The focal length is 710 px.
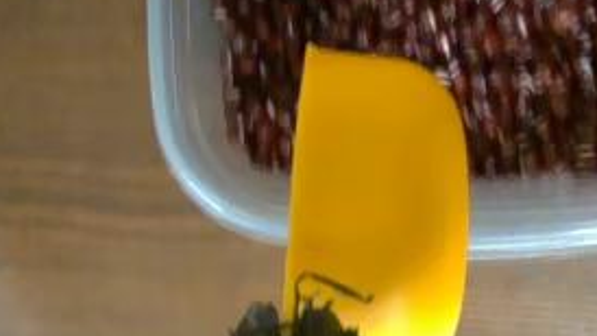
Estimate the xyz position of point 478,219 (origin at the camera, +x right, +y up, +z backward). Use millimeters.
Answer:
(47, -13, -186)

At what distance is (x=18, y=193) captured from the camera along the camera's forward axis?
0.299m

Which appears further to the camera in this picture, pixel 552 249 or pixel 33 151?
pixel 33 151

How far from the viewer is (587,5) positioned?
0.673 feet

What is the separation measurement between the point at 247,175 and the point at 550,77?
95mm

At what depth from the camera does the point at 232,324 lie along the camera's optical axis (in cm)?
28.5

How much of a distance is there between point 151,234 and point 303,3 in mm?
120

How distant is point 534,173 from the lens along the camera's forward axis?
8.38 inches

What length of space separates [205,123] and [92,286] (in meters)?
0.119

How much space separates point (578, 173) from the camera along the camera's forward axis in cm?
20.8

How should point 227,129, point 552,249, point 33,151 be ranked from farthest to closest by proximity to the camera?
point 33,151 → point 227,129 → point 552,249

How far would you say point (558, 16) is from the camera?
0.683 feet

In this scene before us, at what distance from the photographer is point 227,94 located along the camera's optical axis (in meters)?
0.221

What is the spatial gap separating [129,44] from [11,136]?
0.065 m

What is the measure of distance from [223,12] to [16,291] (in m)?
0.162

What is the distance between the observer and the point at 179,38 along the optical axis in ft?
0.667

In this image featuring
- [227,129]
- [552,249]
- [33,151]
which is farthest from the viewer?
[33,151]

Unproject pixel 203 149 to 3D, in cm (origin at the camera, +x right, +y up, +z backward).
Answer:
(-2.8, 0.6, -20.8)

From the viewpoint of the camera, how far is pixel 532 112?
0.697 ft

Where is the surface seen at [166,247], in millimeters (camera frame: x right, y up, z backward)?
(-52, -31, -287)

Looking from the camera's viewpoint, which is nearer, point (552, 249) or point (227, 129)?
point (552, 249)

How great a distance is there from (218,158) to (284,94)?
30 millimetres
